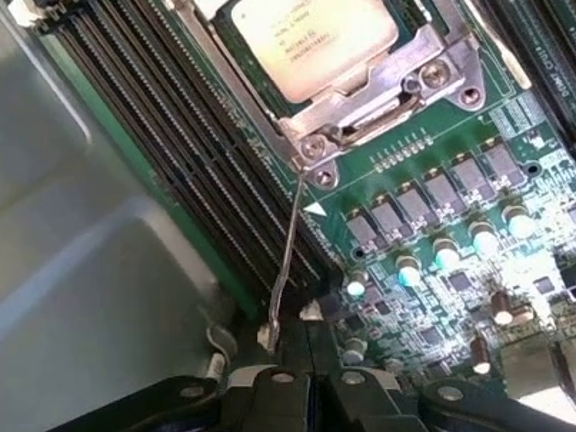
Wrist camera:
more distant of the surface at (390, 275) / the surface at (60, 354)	The surface at (390, 275)
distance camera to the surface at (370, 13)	16.7 centimeters
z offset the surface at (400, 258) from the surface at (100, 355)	3.6 centimeters
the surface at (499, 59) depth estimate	17.3 centimeters
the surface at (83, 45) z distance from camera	19.6 centimeters
